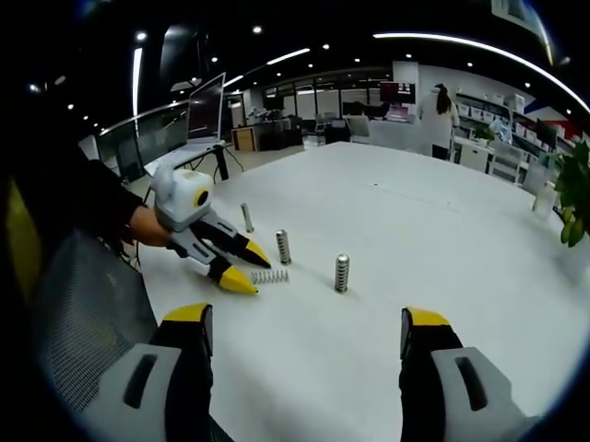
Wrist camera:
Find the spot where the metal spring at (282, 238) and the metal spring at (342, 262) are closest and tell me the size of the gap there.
About 8.1 cm
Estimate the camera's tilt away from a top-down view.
About 59 degrees
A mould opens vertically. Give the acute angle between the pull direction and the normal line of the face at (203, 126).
About 77 degrees
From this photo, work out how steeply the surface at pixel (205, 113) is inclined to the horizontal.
About 78 degrees
